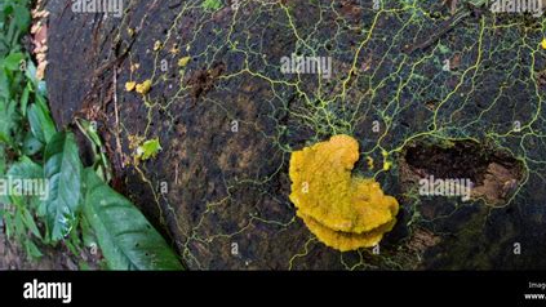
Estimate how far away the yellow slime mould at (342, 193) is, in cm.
41.9
